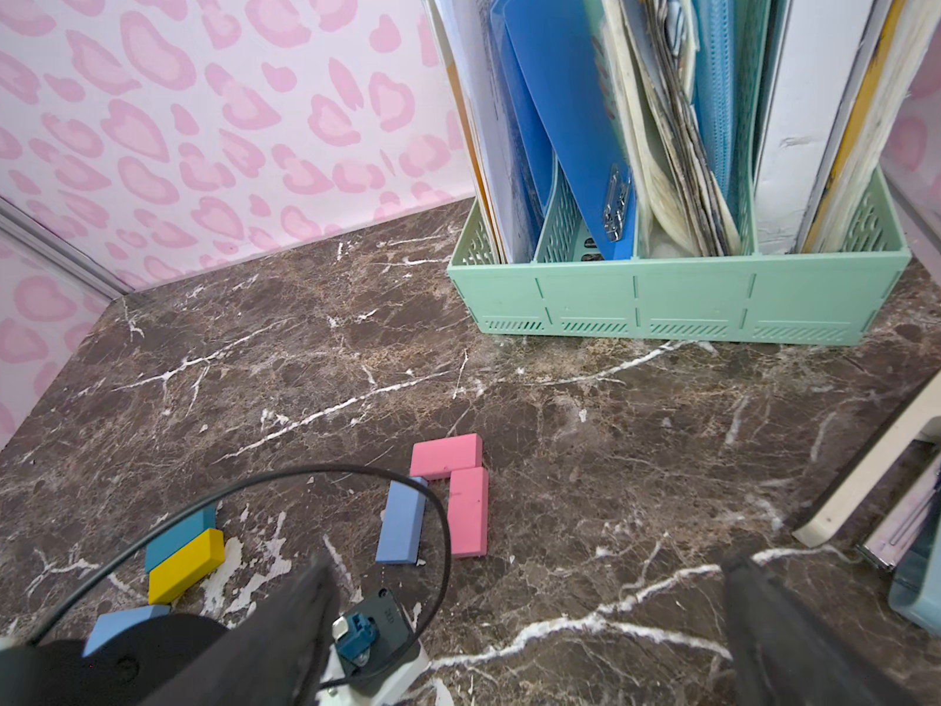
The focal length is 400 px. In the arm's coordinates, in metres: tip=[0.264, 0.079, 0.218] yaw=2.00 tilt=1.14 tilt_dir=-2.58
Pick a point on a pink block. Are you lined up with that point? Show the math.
Pink block: at (439, 457)
Going straight down, the gripper lands at: (619, 646)
Offset right in the image: about -0.134 m
Offset up in the image: about 0.125 m
Image right, in the arm's axes = (cos(yaw), sin(yaw)) = (cos(2.00), sin(2.00)) = (-0.416, 0.909)
Image up, in the arm's axes = (-sin(yaw), cos(yaw)) = (-0.909, -0.416)
Move = offset right * image right + offset up * image up = -0.134 * (-0.416, 0.909) + 0.125 * (-0.909, -0.416) = (-0.058, -0.174) m
New position = tip + move = (0.264, 0.079) + (-0.058, -0.174) = (0.206, -0.095) m
Distance to move = sqrt((-0.058)^2 + (-0.174)^2) = 0.183 m
Lined up (within 0.02 m)? 0.183 >= 0.02, so no
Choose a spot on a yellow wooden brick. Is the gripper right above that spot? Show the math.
Yellow wooden brick: at (200, 557)
Going straight down, the gripper lands at: (619, 646)
Offset right in the image: about -0.362 m
Offset up in the image: about 0.062 m
Image right, in the arm's axes = (cos(yaw), sin(yaw)) = (cos(2.00), sin(2.00)) = (-0.416, 0.909)
Image up, in the arm's axes = (-sin(yaw), cos(yaw)) = (-0.909, -0.416)
Move = offset right * image right + offset up * image up = -0.362 * (-0.416, 0.909) + 0.062 * (-0.909, -0.416) = (0.094, -0.355) m
New position = tip + move = (0.264, 0.079) + (0.094, -0.355) = (0.358, -0.276) m
Distance to move = sqrt(0.094^2 + (-0.355)^2) = 0.367 m
Lined up (within 0.02 m)? 0.367 >= 0.02, so no
